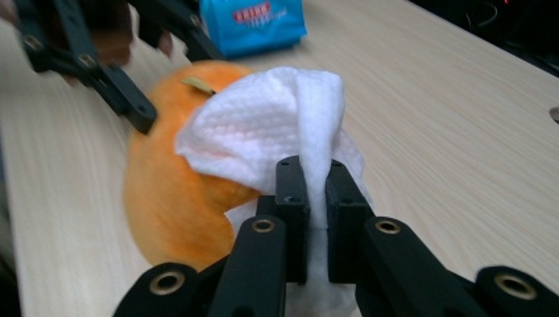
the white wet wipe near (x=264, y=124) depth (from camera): 10.8 cm.
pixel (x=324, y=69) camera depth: 34.9 cm.
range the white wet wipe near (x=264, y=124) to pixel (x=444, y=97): 30.8 cm.
